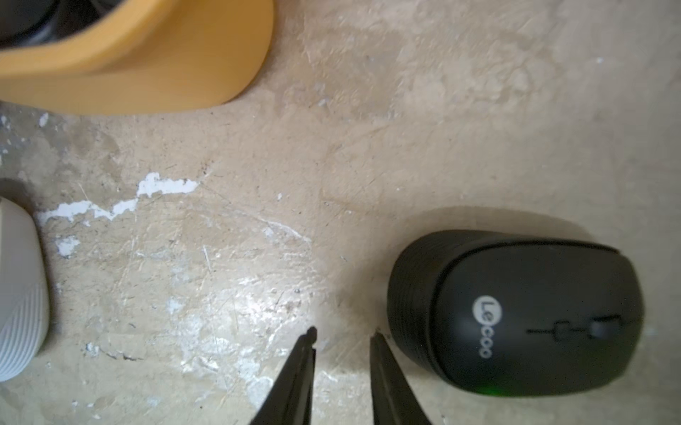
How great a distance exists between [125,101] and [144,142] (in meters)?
0.034

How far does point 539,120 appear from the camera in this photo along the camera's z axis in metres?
0.108

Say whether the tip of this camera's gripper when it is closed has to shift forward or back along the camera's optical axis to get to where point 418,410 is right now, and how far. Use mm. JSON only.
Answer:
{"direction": "back", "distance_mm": 34}

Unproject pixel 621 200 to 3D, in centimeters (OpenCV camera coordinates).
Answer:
(12.6, -0.5, 10.6)

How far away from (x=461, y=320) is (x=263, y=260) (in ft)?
0.306

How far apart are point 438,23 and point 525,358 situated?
13.4 centimetres

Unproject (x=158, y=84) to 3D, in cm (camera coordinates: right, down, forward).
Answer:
(-6.8, -4.5, 9.0)

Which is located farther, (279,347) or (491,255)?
(279,347)

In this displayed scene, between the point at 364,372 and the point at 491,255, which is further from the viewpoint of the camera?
the point at 364,372

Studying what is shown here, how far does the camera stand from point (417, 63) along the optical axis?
11.3 cm

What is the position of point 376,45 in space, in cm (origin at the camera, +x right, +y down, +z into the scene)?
(1.8, -7.4, 11.5)

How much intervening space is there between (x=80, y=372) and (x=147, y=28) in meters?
0.185

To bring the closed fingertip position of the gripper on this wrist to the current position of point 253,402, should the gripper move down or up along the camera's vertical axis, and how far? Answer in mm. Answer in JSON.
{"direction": "down", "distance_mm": 46}

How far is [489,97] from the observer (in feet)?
0.362

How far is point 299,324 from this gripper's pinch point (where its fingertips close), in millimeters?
36

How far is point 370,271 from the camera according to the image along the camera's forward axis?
0.119 metres

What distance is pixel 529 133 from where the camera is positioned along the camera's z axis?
10.9 centimetres

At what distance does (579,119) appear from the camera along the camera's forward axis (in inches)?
4.19

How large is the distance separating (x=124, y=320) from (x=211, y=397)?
0.064 meters

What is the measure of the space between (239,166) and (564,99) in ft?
0.512

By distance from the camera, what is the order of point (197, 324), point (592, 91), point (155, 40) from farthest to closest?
point (197, 324)
point (592, 91)
point (155, 40)

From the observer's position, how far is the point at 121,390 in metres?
0.138

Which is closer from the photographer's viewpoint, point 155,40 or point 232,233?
point 155,40

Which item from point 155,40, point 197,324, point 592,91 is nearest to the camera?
point 155,40

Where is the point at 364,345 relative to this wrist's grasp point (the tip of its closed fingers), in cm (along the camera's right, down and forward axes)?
(1.3, 1.3, 2.6)

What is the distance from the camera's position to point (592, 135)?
106mm

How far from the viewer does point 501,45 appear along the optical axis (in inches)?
4.28
